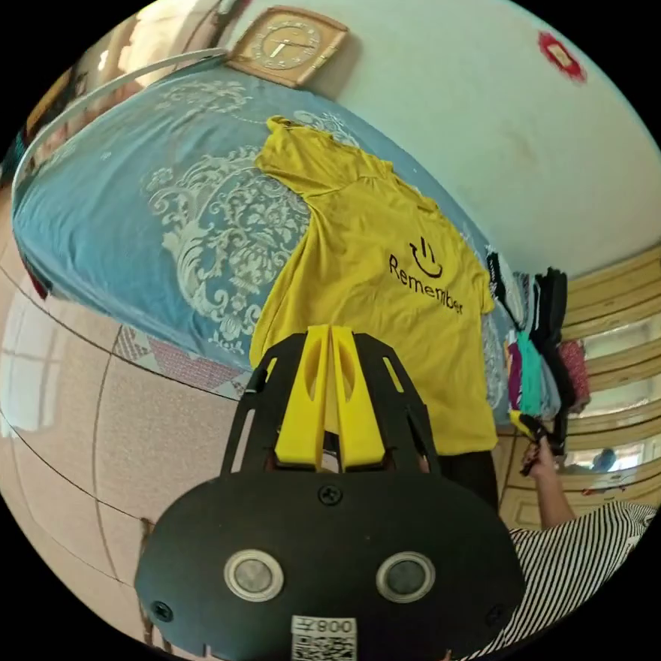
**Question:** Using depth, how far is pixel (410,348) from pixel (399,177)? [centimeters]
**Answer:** ~71.1 centimeters

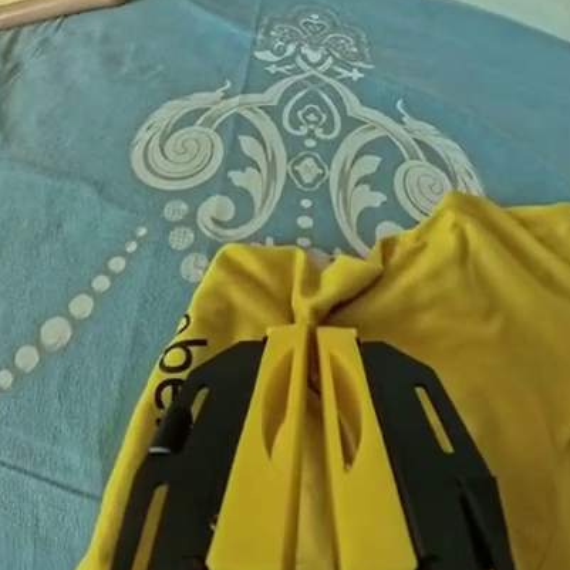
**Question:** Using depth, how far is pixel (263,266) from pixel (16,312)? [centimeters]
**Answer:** ~18.8 centimeters

